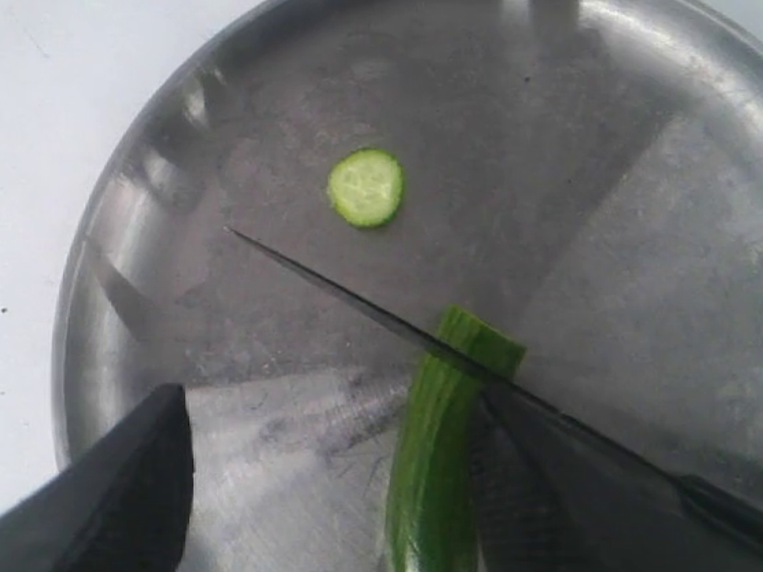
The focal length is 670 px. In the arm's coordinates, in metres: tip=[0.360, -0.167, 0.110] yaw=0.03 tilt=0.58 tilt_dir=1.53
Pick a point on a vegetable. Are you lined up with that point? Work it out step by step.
Vegetable: at (428, 509)
Spot straight below the gripper: (314, 421)
Gap right in the image ~ 0.028 m
Gap up in the image ~ -0.021 m
Image right, in the arm's axes = (cos(yaw), sin(yaw)) = (cos(0.03), sin(0.03)) = (1.000, 0.030)
Image up, in the arm's axes = (-sin(yaw), cos(yaw)) = (-0.030, 1.000)
Move = gap right * image right + gap up * image up = 0.028 * (1.000, 0.030) + (-0.021) * (-0.030, 1.000) = (0.029, -0.020) m
New position = tip + move = (0.360, -0.167) + (0.029, -0.020) = (0.389, -0.187) m
Length of the move = sqrt(0.029**2 + (-0.020)**2) = 0.035 m
Lined up (within 0.02 m)? 0.035 >= 0.02, so no
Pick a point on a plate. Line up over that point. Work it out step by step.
Plate: at (566, 109)
Spot straight below the gripper: (314, 421)
Gap right in the image ~ 0.081 m
Gap up in the image ~ 0.099 m
Image right, in the arm's axes = (cos(yaw), sin(yaw)) = (cos(0.03), sin(0.03)) = (1.000, 0.030)
Image up, in the arm's axes = (-sin(yaw), cos(yaw)) = (-0.030, 1.000)
Move = gap right * image right + gap up * image up = 0.081 * (1.000, 0.030) + 0.099 * (-0.030, 1.000) = (0.078, 0.101) m
New position = tip + move = (0.360, -0.167) + (0.078, 0.101) = (0.438, -0.066) m
Length of the move = sqrt(0.078**2 + 0.101**2) = 0.128 m
Lined up to begin with (within 0.02 m)? 0.128 >= 0.02, so no
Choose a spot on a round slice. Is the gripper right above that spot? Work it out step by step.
Round slice: at (365, 188)
Spot straight below the gripper: (314, 421)
Gap right in the image ~ 0.015 m
Gap up in the image ~ 0.070 m
Image right, in the arm's axes = (cos(yaw), sin(yaw)) = (cos(0.03), sin(0.03)) = (1.000, 0.030)
Image up, in the arm's axes = (-sin(yaw), cos(yaw)) = (-0.030, 1.000)
Move = gap right * image right + gap up * image up = 0.015 * (1.000, 0.030) + 0.070 * (-0.030, 1.000) = (0.013, 0.070) m
New position = tip + move = (0.360, -0.167) + (0.013, 0.070) = (0.373, -0.097) m
Length of the move = sqrt(0.013**2 + 0.070**2) = 0.071 m
Lined up (within 0.02 m)? 0.071 >= 0.02, so no
